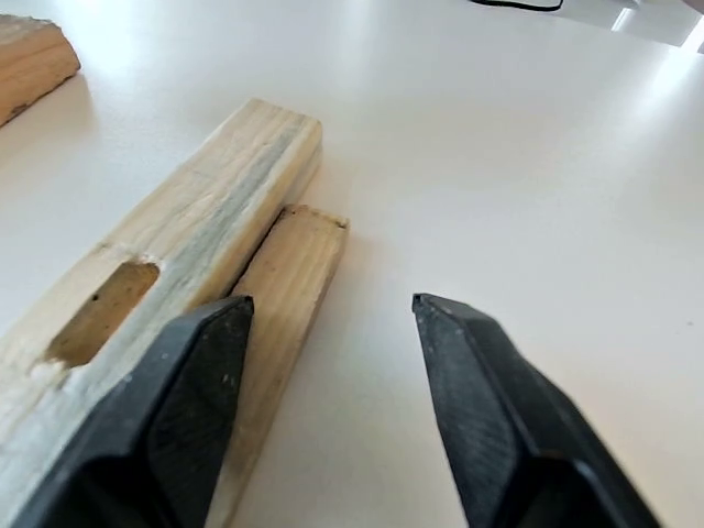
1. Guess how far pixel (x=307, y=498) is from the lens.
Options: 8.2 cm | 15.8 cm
8.2 cm
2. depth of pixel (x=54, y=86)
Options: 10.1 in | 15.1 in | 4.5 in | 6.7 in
6.7 in
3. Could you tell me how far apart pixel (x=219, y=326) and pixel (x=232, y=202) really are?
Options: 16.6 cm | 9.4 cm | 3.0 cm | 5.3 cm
5.3 cm
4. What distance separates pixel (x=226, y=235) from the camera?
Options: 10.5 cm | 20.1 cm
10.5 cm
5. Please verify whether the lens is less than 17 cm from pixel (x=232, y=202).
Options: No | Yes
Yes
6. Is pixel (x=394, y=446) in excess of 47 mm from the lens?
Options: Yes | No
Yes
